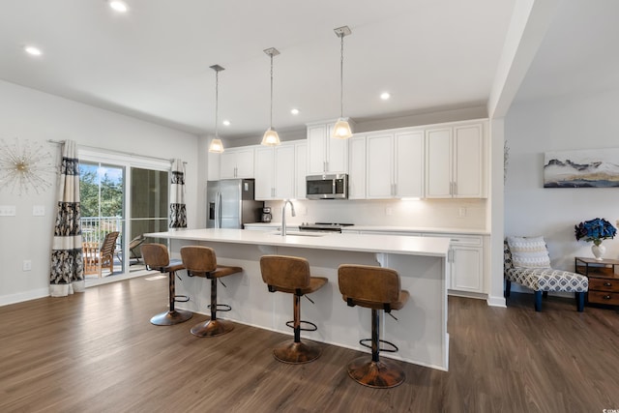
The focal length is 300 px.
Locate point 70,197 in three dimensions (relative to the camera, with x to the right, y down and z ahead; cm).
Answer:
(-343, -12, 434)

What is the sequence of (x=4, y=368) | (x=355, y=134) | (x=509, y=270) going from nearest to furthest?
(x=4, y=368), (x=509, y=270), (x=355, y=134)

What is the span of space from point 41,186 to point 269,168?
345 centimetres

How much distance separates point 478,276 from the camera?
409 centimetres

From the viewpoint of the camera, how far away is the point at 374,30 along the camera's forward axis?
267 centimetres

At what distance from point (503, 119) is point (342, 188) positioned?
2.43 m

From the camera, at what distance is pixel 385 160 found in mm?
4910

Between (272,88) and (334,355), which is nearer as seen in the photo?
(334,355)

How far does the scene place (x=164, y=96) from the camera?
4242mm

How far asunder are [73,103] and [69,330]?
3295mm

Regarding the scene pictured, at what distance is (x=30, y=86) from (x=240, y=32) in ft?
10.9

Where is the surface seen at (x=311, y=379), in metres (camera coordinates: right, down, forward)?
(0.02, 1.27, 2.22)

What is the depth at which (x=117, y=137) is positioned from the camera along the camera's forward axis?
5039mm

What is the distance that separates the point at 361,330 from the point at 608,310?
3.32 meters

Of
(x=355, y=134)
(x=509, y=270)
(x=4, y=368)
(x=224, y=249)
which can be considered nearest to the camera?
(x=4, y=368)

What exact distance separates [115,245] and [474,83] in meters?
5.91

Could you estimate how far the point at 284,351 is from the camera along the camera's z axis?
8.45 ft

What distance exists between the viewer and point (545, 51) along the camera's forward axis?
3.07 m

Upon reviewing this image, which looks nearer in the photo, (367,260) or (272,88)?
(367,260)

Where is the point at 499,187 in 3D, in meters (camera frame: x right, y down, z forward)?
(2.46, -0.25, 3.91)

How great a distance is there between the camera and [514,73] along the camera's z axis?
262 cm

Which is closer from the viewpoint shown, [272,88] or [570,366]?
[570,366]

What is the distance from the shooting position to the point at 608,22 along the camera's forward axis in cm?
260
